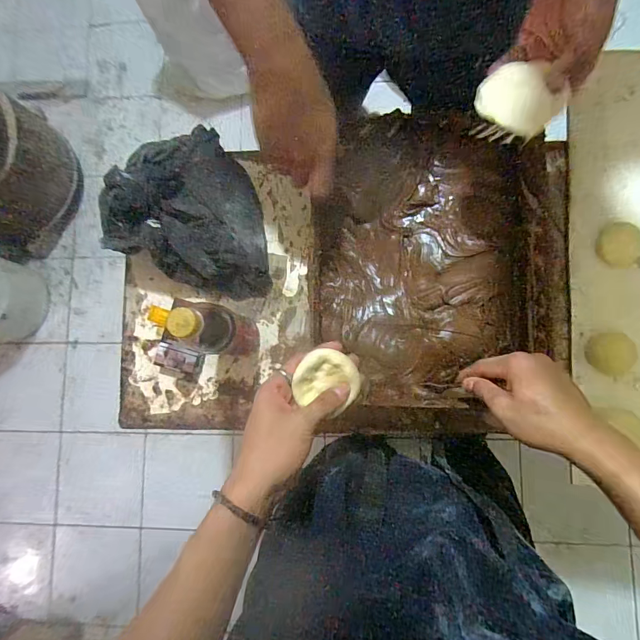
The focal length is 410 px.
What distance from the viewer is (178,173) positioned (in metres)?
0.577

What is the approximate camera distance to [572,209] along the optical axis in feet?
1.793

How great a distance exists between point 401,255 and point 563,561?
1.346 meters

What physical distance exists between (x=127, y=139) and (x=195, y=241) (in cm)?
142.8

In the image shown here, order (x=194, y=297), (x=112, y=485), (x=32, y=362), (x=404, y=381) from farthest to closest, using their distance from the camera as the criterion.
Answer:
(x=32, y=362) > (x=112, y=485) > (x=194, y=297) > (x=404, y=381)

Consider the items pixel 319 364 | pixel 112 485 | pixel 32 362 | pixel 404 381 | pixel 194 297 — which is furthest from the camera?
pixel 32 362

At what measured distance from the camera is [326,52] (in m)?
0.495

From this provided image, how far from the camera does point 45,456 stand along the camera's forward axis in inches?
60.86

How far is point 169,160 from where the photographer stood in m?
0.579

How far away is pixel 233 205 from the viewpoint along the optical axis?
1.808 ft

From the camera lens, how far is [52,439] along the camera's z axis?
59.89 inches

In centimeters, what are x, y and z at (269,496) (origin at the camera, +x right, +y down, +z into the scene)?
(-4.1, 14.4, 33.4)

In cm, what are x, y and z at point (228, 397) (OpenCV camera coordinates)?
(-12.7, 10.7, 56.9)

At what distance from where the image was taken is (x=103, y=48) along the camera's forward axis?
66.63 inches

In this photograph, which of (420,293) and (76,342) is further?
(76,342)

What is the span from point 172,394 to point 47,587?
4.796ft

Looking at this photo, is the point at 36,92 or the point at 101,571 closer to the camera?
the point at 101,571

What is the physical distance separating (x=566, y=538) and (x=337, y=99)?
1484 mm

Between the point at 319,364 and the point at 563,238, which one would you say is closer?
the point at 319,364

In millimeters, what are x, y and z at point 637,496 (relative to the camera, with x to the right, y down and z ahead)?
(235, 131, 304)

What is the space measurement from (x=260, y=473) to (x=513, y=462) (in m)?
1.224

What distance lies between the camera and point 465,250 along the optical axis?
516 millimetres

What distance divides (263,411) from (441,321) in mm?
261
